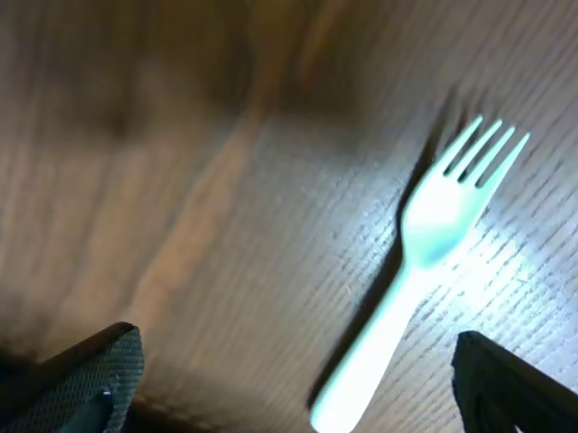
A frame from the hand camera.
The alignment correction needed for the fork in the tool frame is 6 centimeters right and 2 centimeters up.
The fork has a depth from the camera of 14 centimeters.
